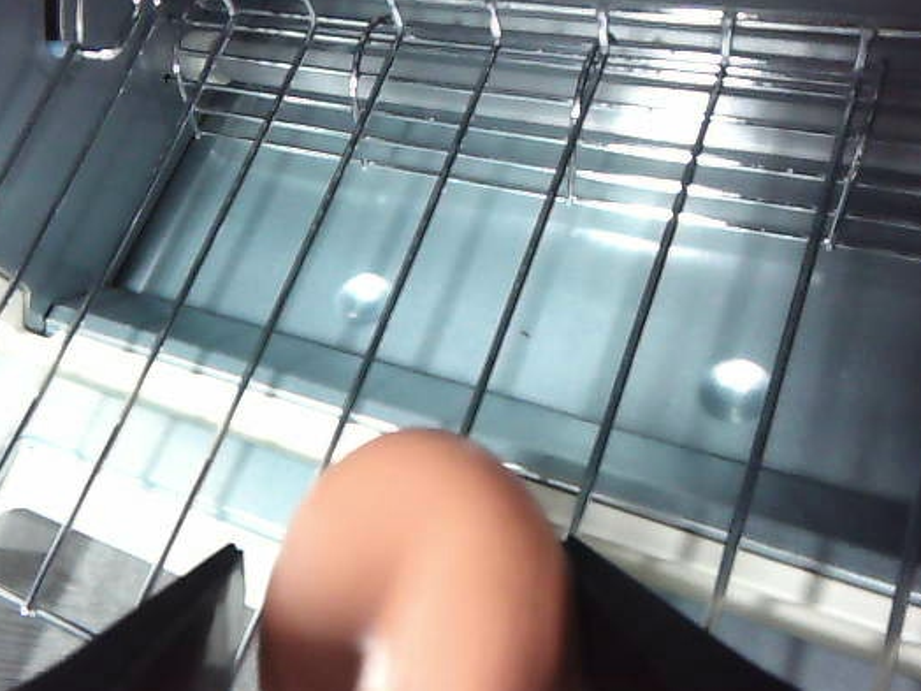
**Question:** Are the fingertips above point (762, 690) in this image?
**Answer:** Yes.

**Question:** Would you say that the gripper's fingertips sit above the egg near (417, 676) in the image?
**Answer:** Yes.

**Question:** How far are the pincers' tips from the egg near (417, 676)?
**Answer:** About 28 mm.

